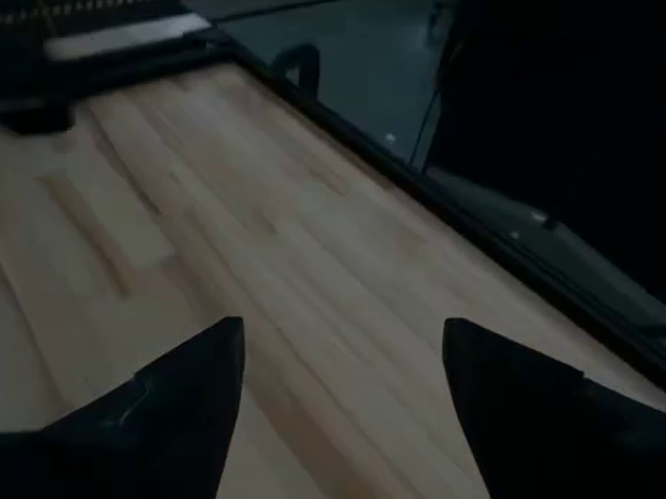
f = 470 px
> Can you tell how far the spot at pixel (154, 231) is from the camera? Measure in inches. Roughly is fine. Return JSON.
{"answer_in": 18}
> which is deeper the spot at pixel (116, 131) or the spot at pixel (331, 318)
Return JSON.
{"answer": "spot at pixel (116, 131)"}
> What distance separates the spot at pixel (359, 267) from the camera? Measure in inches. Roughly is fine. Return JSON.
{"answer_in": 18}
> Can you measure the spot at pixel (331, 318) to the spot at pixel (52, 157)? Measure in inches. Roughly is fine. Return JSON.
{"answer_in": 14}
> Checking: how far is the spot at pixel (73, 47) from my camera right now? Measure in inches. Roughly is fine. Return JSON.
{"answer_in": 26}
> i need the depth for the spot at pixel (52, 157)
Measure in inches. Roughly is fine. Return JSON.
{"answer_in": 20}
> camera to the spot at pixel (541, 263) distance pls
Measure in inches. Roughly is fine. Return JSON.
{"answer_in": 18}
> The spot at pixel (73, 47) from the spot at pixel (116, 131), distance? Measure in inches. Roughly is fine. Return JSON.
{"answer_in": 9}
